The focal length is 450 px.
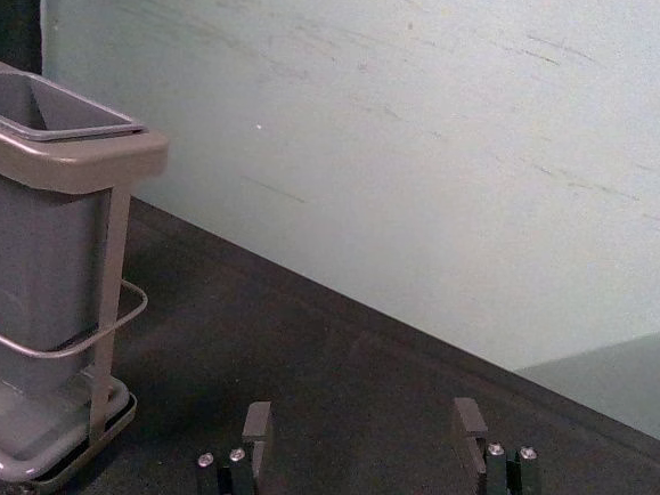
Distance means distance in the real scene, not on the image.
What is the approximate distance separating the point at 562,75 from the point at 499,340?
1.314ft

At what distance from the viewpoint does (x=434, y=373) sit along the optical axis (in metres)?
0.373

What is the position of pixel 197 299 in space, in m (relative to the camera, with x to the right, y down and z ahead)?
(-0.105, 0.042, 0.358)

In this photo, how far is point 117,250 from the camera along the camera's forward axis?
0.176 m

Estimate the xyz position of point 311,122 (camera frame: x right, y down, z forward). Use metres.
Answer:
(-0.028, -0.191, 0.690)

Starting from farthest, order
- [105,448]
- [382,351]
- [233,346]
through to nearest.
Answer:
[382,351] → [233,346] → [105,448]

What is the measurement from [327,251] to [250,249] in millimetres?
146

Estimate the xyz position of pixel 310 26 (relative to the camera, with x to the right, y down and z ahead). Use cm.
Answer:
(-2.7, -31.5, 64.0)

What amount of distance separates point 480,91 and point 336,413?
48.0 cm

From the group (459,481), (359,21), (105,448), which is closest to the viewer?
(105,448)

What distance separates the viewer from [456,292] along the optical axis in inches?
28.18

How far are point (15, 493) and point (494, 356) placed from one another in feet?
2.240

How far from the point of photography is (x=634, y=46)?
0.532m

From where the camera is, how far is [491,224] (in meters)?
0.660

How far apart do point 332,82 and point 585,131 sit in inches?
13.79

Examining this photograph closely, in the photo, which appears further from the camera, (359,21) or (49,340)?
(359,21)

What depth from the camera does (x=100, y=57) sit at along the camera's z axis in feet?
2.506

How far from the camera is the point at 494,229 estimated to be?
66.1 cm

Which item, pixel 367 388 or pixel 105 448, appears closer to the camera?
pixel 105 448

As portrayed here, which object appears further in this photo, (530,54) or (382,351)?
(530,54)

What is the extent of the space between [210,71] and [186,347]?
53.8 centimetres

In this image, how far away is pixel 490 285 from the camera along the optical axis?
694 mm

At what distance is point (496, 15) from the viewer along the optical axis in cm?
56.5
